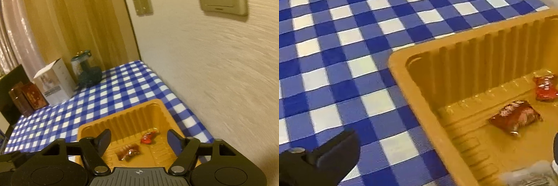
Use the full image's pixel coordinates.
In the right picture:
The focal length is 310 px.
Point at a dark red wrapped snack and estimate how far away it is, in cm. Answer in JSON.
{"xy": [514, 117], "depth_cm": 28.5}
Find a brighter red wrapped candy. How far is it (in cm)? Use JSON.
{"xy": [546, 87], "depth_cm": 31.9}
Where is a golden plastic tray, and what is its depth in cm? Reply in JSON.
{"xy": [420, 65], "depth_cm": 26.8}
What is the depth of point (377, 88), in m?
0.314
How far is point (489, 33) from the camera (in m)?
0.296
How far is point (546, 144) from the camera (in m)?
0.284
